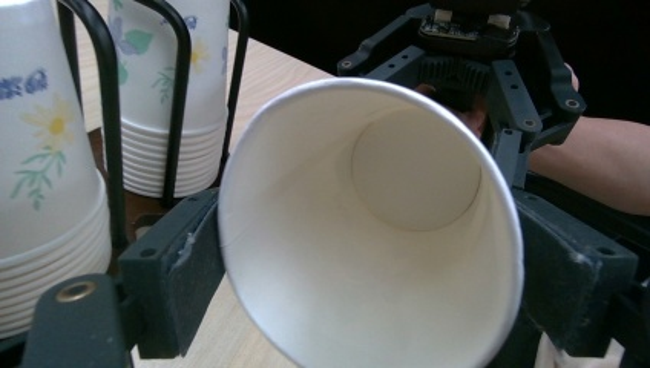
- farther one between the point at (196, 57) and the point at (391, 243): the point at (196, 57)
- distance from camera to the point at (91, 201): 13.5 centimetres
- farther one between the point at (175, 253) and the point at (16, 154): the point at (16, 154)
- estimated depth of the point at (20, 239): 11.1 centimetres
